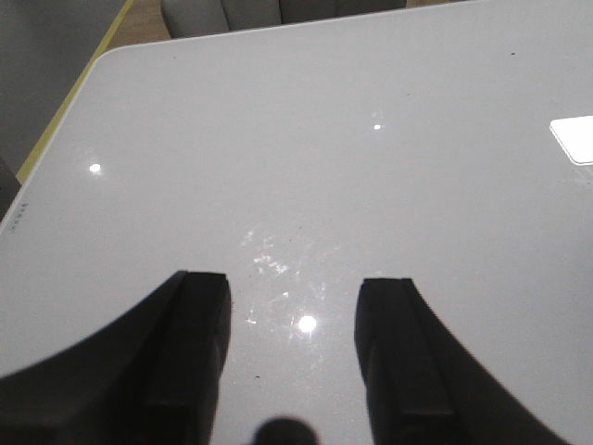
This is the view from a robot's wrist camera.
Work out how far point <534, 360> is from the camera's viewpoint. Report lengths in centimeters.
around 32.6 centimeters
What depth would a depth sensor at the camera report for point <195, 358> (centimeters)?
around 8.6 centimeters
Camera distance of point <328, 27> (centimeters)?
around 74.5 centimeters
I'd like the distance from the camera to point <407, 256>. Report lengths in centimeters.
around 40.4 centimeters
